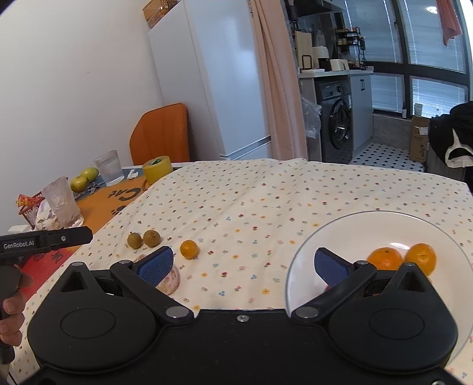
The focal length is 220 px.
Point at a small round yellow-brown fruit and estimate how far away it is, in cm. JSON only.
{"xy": [151, 238], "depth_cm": 31.3}
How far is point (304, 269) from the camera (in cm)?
20.2
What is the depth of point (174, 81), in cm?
104.8
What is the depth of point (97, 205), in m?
0.514
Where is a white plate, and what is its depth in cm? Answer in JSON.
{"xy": [354, 235], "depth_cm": 22.8}
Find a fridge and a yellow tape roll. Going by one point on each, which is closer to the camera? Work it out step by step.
Fridge: pixel (202, 43), depth ≈ 78.5 cm
Yellow tape roll: pixel (153, 173), depth ≈ 53.0 cm
Compare the depths: 53.0 < 78.5
Closer to the camera: yellow tape roll
